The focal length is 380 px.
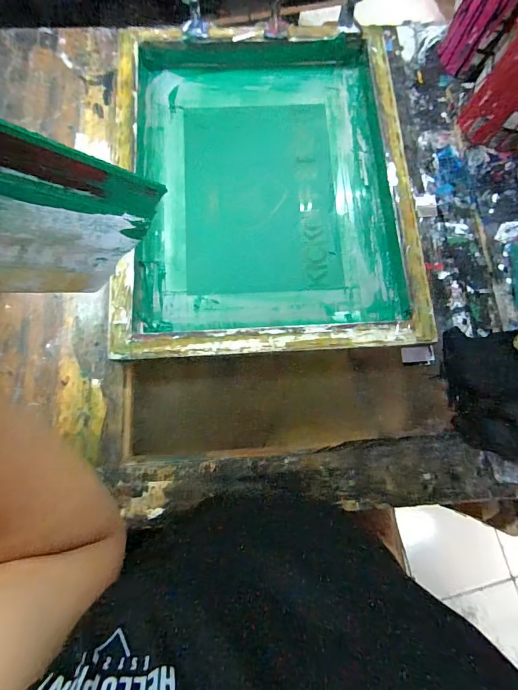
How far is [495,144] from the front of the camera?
530mm

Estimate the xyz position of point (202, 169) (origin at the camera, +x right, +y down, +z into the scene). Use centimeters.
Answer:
(-8.4, -26.3, 54.0)

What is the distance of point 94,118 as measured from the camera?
55.6 cm

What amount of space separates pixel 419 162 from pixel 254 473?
1.672 ft

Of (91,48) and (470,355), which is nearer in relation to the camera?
(470,355)

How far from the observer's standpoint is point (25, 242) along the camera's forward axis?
0.240 meters

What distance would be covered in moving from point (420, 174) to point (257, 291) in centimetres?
31.1

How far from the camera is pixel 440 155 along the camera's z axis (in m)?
0.550

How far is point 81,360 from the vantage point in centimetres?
48.9

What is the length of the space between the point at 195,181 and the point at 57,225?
0.338 m

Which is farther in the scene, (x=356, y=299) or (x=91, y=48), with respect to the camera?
(x=91, y=48)

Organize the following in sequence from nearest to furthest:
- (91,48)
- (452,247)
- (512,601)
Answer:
(452,247) < (91,48) < (512,601)

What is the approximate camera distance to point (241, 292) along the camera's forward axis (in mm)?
509

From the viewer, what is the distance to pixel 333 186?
0.541m

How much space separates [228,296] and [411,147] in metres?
0.371

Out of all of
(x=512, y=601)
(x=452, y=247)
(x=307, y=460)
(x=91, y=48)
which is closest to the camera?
(x=307, y=460)

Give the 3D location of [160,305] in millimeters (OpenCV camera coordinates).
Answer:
(-130, -56, 500)

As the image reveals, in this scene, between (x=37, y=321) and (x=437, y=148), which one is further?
(x=437, y=148)

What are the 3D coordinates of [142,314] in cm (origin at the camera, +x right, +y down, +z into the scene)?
(-15.2, -4.3, 49.4)

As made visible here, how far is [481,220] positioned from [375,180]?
161mm

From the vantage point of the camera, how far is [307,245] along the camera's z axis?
52.1 cm

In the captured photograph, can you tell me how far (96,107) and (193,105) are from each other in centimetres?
15.1

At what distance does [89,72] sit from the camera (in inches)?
22.54
